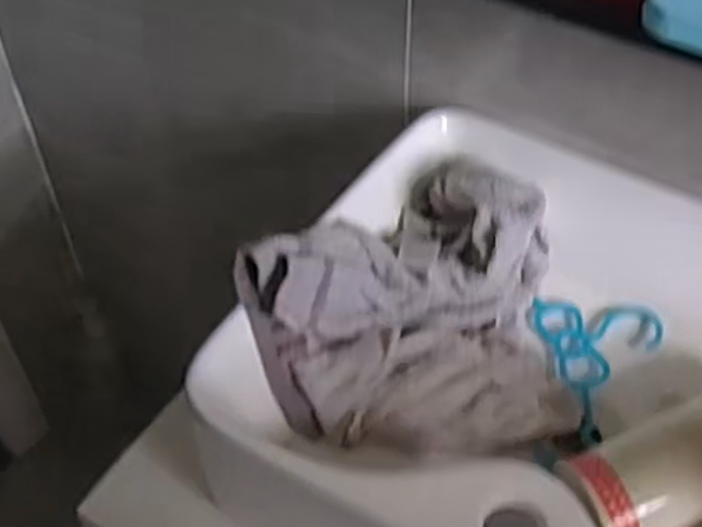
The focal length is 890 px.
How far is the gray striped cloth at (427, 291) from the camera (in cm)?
70.6
